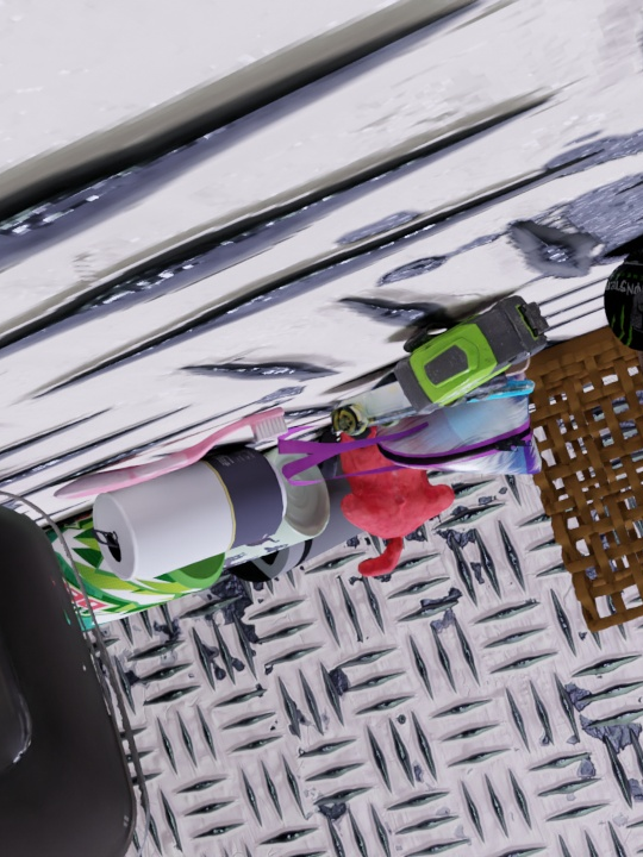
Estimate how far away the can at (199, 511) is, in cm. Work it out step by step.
Edges: (101, 545), (279, 481)
True span parallel to the image plane ≈ 12.3 cm
Span in the image = sqrt((279 - 101)^2 + (545 - 481)^2) = 189 px
Focal length ≈ 1090 px
Distance = focal length * true span / span in the image = 1090 * 12.3 / 189 = 70.9 cm
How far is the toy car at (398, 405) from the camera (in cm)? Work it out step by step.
Edges: (332, 428), (504, 375)
True span parallel to the image plane ≈ 10.1 cm
Span in the image = sqrt((504 - 332)^2 + (428 - 375)^2) = 180 px
Distance = focal length * true span / span in the image = 1090 * 10.1 / 180 = 61.2 cm
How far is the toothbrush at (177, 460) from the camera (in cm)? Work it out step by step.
Edges: (55, 497), (285, 420)
True span parallel to the image plane ≈ 13.3 cm
Span in the image = sqrt((285 - 55)^2 + (497 - 420)^2) = 243 px
Distance = focal length * true span / span in the image = 1090 * 13.3 / 243 = 59.7 cm
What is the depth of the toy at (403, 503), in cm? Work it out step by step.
Edges: (372, 445), (372, 577)
True span parallel to the image plane ≈ 10.2 cm
Span in the image = 577 - 445 = 132 px
Distance = focal length * true span / span in the image = 1090 * 10.2 / 132 = 84.2 cm
